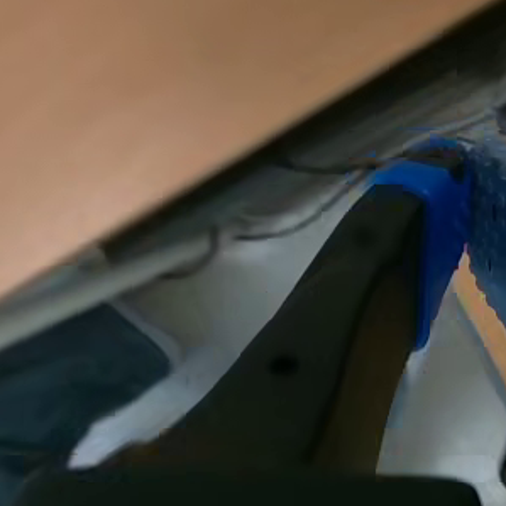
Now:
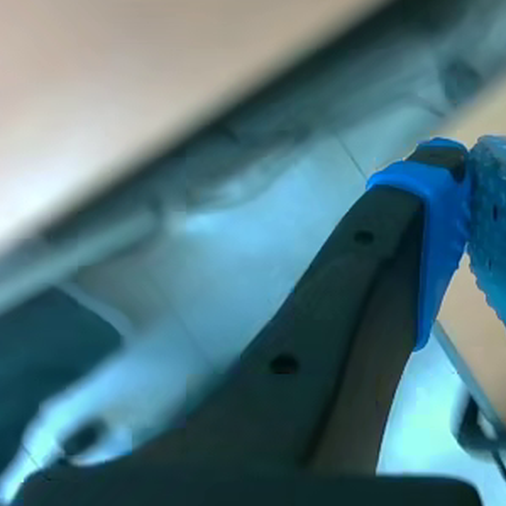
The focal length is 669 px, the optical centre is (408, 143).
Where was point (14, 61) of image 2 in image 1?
[96, 77]
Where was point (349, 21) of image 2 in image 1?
[414, 50]
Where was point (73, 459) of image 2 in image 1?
hidden
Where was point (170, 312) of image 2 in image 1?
[217, 338]
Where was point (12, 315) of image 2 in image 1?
[68, 330]
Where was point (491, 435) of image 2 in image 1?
out of view
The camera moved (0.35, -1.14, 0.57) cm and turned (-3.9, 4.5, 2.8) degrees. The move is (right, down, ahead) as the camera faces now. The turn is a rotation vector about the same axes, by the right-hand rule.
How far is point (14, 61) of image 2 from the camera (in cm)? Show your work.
Same point in image 1: (96, 77)
Lens distortion: too large to triangulate
Depth ≈ 43.3 cm
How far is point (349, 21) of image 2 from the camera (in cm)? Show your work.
Same point in image 1: (414, 50)
Lens distortion: small
With the camera's turn undone = (414, 50) rotated by (3.9, -4.5, -2.8) degrees = (355, 4)
Disparity in y = 4 − 21 = -17 px
Pixels from centre = 4 − 143 = -139 px
Depth = (focal length × move down − pixels from centre × move ahead) / disparity = (669 × (-1.14) − (-139) × 0.57) / (-17) = (-762.66 − (-79.23)) / (-17) = -683.43 / (-17) = 40.2 cm
